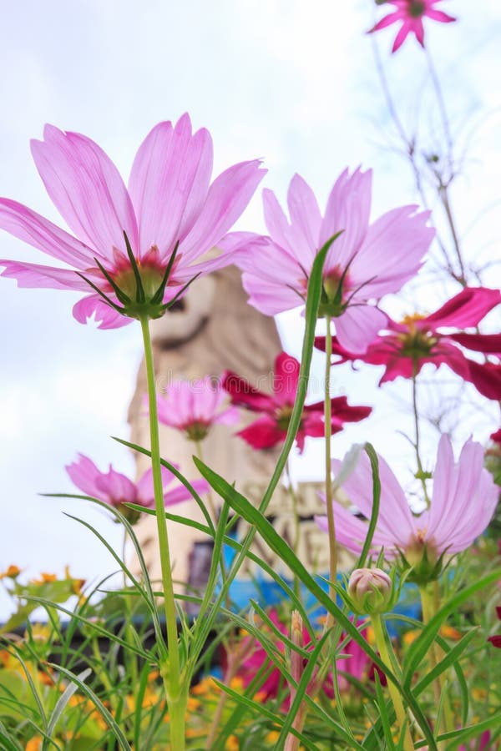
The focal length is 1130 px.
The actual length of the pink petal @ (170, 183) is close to 4.3 cm.
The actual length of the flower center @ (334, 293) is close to 1.8 cm.
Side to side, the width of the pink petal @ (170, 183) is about 2.4 cm.
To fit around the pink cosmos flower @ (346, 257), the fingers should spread 7.2 cm.
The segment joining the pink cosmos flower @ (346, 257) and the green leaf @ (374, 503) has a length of 11.7 cm.
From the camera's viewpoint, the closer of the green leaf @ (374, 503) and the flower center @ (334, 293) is the green leaf.
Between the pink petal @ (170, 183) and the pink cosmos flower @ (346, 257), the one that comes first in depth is the pink petal.
